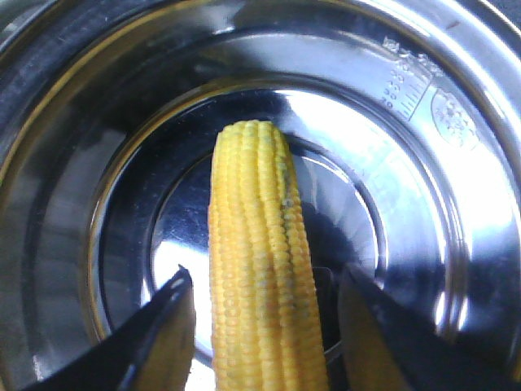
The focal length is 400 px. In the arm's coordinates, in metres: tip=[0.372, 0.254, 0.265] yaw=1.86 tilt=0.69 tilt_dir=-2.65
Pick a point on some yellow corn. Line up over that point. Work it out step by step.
Yellow corn: pixel (257, 269)
Where the gripper would land: (283, 300)
Gap right in the image ~ -0.010 m
Gap up in the image ~ 0.012 m
Image right, in the arm's axes = (cos(yaw), sin(yaw)) = (cos(1.86), sin(1.86)) = (-0.285, 0.958)
Image up, in the arm's axes = (-sin(yaw), cos(yaw)) = (-0.958, -0.285)
Move = gap right * image right + gap up * image up = -0.010 * (-0.285, 0.958) + 0.012 * (-0.958, -0.285) = (-0.009, -0.013) m
Goal = tip + move = (0.372, 0.254) + (-0.009, -0.013) = (0.363, 0.241) m
Distance to move = sqrt((-0.009)**2 + (-0.013)**2) = 0.016 m
Already lined up (within 0.02 m)? 0.016 < 0.02, so yes
